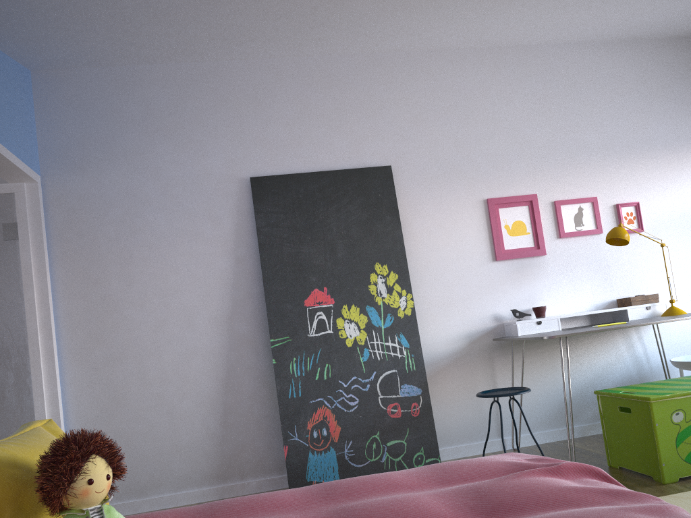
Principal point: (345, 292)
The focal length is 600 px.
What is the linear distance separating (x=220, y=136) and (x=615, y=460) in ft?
10.1

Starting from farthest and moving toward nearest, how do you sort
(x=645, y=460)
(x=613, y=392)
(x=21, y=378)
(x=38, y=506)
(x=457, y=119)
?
1. (x=457, y=119)
2. (x=21, y=378)
3. (x=613, y=392)
4. (x=645, y=460)
5. (x=38, y=506)

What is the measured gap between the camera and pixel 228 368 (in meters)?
3.81

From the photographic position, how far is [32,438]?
4.84 ft

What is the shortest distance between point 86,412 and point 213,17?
240 cm

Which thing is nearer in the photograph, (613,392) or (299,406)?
(613,392)

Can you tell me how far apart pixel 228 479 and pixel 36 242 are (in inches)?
73.4

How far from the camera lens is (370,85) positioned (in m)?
4.14

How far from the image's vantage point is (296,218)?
3.90 m

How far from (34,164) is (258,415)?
2.07 metres

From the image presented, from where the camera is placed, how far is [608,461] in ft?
10.8

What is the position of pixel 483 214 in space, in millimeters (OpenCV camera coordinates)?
(965, -539, 4176)

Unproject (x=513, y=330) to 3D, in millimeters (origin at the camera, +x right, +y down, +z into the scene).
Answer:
(1120, 255, 3974)

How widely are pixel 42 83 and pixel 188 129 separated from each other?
0.94 m

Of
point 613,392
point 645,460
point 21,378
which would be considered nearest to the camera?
point 645,460

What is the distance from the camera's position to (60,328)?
3671mm

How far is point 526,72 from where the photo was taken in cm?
433

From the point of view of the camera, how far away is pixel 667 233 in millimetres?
4386

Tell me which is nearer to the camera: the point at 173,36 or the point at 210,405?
the point at 173,36

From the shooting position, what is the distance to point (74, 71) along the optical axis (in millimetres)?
3831

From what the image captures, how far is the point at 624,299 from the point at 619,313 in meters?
0.10

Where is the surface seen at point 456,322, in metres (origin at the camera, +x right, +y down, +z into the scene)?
(0.76, 0.21, 4.07)

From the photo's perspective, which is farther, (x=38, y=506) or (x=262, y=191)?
(x=262, y=191)
